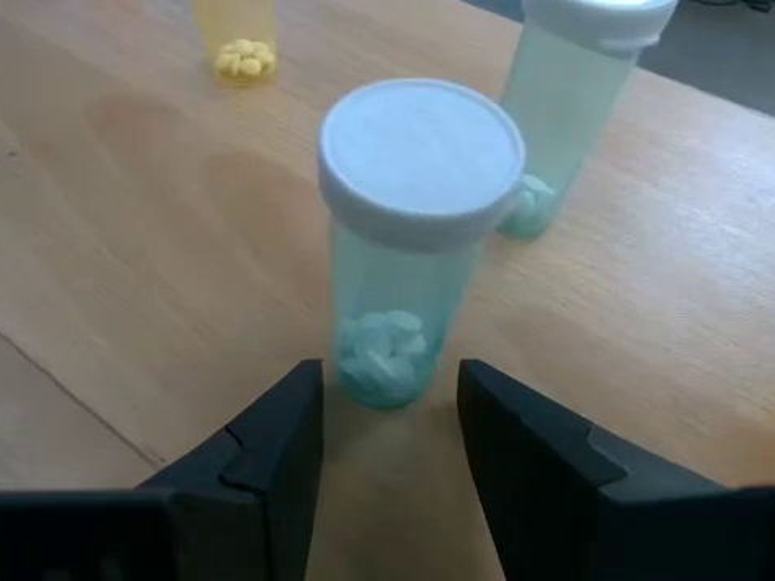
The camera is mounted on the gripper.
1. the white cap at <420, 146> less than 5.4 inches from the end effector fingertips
yes
